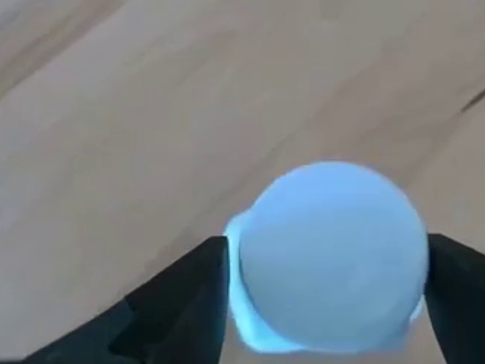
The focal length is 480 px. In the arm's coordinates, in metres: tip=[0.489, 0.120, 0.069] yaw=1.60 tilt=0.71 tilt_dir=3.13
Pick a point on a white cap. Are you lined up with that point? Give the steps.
White cap: at (330, 257)
Going straight down, the gripper lands at: (328, 262)
Offset right in the image: about -0.001 m
Offset up in the image: about -0.002 m
Image right, in the arm's axes = (cos(yaw), sin(yaw)) = (cos(1.60), sin(1.60)) = (-0.029, 1.000)
Image up, in the arm's axes = (-sin(yaw), cos(yaw)) = (-1.000, -0.029)
Move = offset right * image right + offset up * image up = -0.001 * (-0.029, 1.000) + (-0.002) * (-1.000, -0.029) = (0.002, -0.001) m
Target = tip + move = (0.489, 0.120) + (0.002, -0.001) = (0.491, 0.119) m
Distance to move = sqrt(0.002^2 + (-0.001)^2) = 0.002 m
Lined up (within 0.02 m)? 0.002 < 0.02, so yes
